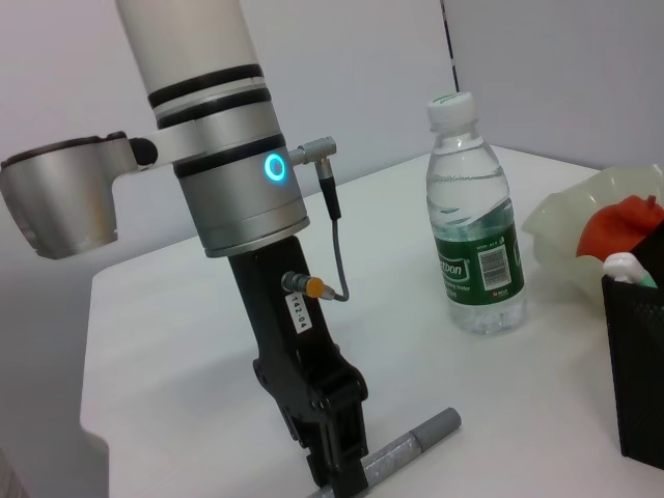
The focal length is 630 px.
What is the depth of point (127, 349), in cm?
63.1
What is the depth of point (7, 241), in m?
0.861
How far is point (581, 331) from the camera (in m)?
0.458
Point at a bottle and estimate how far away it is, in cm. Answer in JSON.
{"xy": [471, 238], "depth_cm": 44.8}
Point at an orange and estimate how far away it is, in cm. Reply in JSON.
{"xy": [620, 223], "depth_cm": 47.7}
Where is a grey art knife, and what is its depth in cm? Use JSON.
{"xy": [412, 443], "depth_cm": 38.0}
